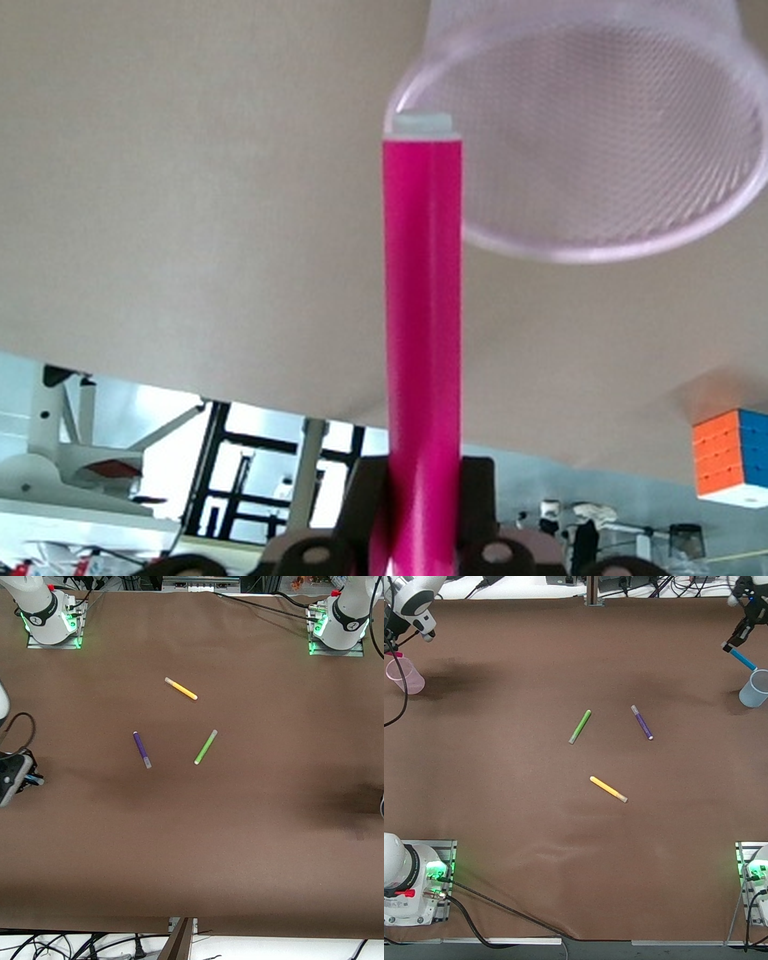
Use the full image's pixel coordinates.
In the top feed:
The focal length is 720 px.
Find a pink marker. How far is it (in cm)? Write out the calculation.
Position in the image: (420, 330)
Opposite edges: (388, 388), (460, 388)
Apparent span = 460 - 388 = 72 px
Real span ≈ 1.4 cm
Depth = focal length · real span / apparent span = 720 · 1.4 / 72 = 14.0 cm
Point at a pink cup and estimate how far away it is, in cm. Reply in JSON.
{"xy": [604, 50], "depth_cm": 22.0}
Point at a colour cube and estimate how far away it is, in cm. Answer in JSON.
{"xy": [745, 456], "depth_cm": 55.3}
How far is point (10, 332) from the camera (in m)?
0.530
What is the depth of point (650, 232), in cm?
19.3
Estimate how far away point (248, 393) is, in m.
0.613
